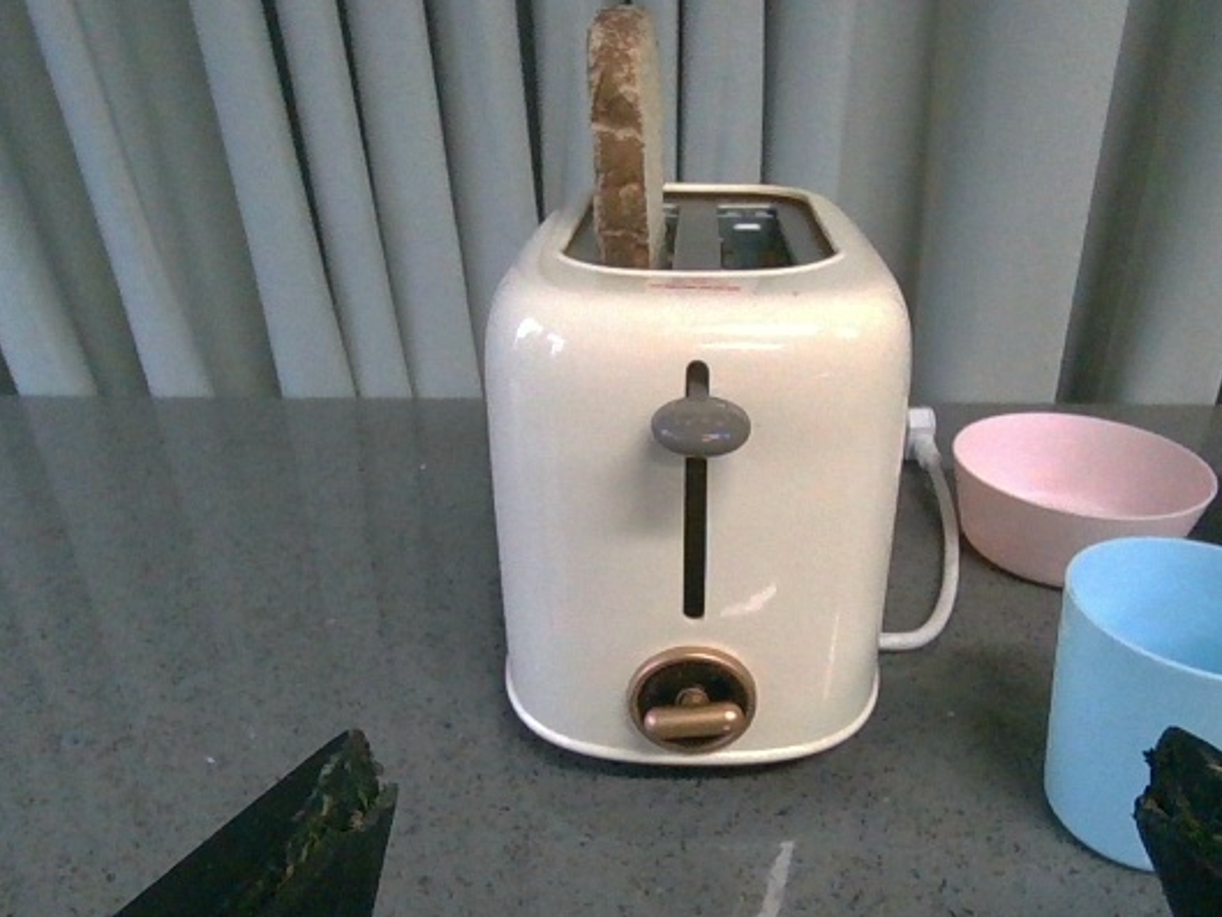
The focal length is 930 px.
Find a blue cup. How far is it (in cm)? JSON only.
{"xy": [1202, 638], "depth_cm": 29.8}
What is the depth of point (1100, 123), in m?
0.533
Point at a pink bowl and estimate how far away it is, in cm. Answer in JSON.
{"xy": [1052, 483], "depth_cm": 48.8}
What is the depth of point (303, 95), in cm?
52.7
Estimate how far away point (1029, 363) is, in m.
0.620
